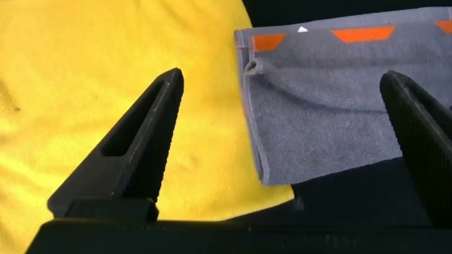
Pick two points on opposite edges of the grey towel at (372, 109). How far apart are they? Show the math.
Physical span: about 14.4 cm
Edges: (355, 43), (385, 159)
Span in pixels = sqrt((385 - 355)^2 + (159 - 43)^2) = 120 px
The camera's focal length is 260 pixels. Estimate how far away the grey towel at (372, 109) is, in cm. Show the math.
Depth = focal length * physical span / span in pixels = 260 * 14.4 / 120 = 31.2 cm
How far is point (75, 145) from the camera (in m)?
0.246
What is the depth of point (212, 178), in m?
0.264
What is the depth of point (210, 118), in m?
0.273
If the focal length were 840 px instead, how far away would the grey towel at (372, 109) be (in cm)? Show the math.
Depth = focal length * physical span / span in pixels = 840 * 14.4 / 120 = 100.8 cm
